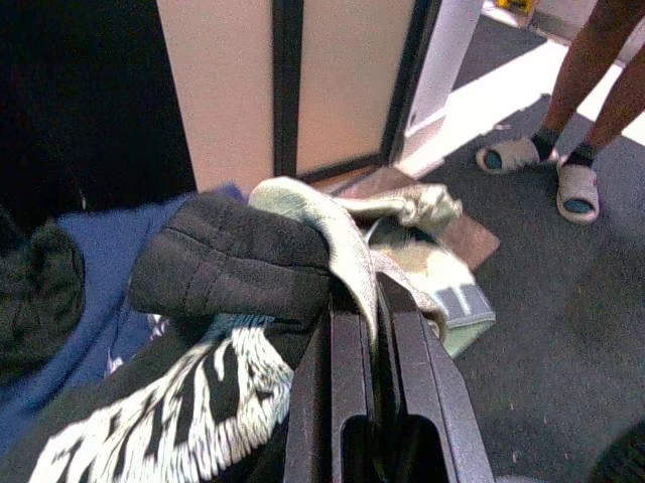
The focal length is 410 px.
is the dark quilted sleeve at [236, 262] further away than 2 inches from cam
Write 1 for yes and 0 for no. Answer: 1
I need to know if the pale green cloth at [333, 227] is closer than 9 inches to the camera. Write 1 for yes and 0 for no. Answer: 1
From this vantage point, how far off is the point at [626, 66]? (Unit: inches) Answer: 39.5 inches
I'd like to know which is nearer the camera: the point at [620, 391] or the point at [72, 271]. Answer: The point at [72, 271]
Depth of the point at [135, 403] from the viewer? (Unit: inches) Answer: 5.0 inches
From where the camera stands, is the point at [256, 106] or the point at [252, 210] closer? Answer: The point at [252, 210]
